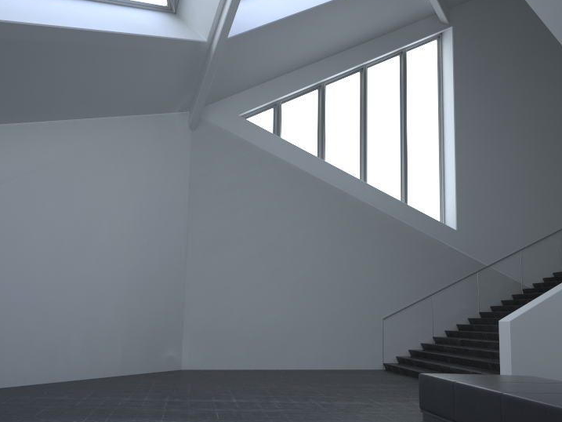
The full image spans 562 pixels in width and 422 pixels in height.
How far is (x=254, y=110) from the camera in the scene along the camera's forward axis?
1774 cm

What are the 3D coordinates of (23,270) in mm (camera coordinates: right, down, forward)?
(-4255, 980, 11329)

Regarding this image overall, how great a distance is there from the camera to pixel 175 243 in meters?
15.6

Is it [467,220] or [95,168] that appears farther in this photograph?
[467,220]

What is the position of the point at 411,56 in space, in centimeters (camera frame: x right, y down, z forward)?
(372, -441, 2009)

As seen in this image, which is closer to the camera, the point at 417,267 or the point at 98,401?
the point at 98,401

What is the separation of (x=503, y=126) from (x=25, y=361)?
1477cm

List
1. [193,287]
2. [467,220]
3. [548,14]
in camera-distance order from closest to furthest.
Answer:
1. [548,14]
2. [193,287]
3. [467,220]

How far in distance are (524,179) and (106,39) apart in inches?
524

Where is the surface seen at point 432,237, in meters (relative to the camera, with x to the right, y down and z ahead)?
(4.04, 0.70, 18.82)

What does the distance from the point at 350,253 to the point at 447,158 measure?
4.38m

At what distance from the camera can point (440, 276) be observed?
18.7 metres

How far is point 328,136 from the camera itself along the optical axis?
1865 cm

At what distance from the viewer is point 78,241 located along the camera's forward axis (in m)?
12.6

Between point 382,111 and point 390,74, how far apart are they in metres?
1.14

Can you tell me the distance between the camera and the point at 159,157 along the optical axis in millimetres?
15166

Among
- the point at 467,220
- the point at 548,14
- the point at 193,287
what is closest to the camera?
the point at 548,14

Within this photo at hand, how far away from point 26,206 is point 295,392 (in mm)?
5437

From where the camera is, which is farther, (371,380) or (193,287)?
(193,287)

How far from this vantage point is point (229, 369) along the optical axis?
16062mm

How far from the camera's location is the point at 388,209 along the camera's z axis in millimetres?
18381

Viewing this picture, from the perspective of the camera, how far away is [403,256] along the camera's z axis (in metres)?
18.4

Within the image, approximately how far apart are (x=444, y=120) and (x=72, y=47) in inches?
469
